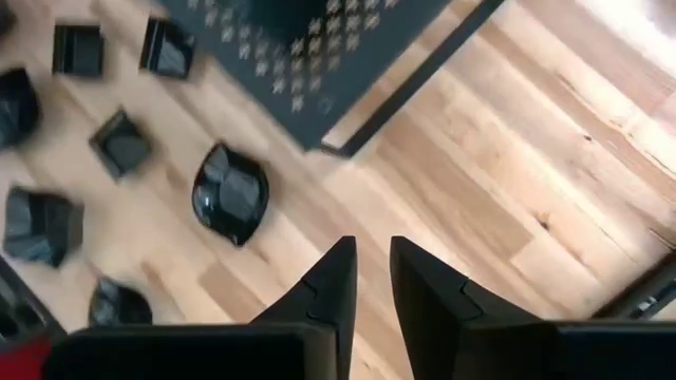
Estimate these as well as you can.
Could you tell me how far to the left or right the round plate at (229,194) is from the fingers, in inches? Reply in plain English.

Laterally, the round plate at (229,194) lies away from the gripper tips by 5.1in left.

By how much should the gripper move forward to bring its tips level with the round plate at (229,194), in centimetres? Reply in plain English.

Looking down the gripper's axis, the fingertips are behind the round plate at (229,194) by 23.5cm.

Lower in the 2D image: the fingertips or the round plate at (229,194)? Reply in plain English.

The fingertips are lower in the 2D image.

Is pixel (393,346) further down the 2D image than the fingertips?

Yes.

